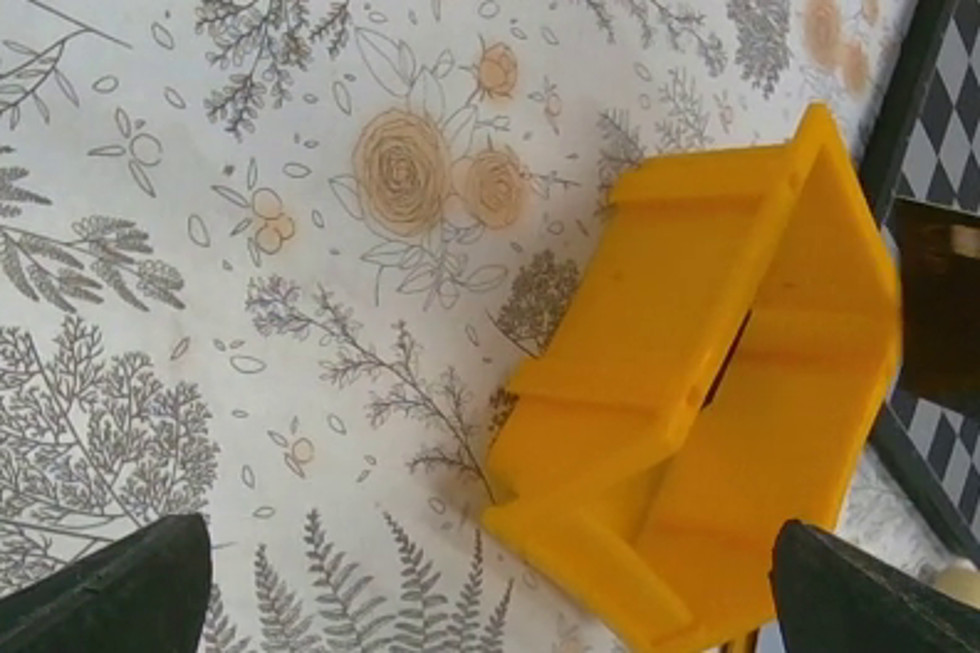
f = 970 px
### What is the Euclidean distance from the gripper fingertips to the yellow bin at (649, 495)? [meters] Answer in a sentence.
Measured from the fingertips, the yellow bin is 0.273 metres away.

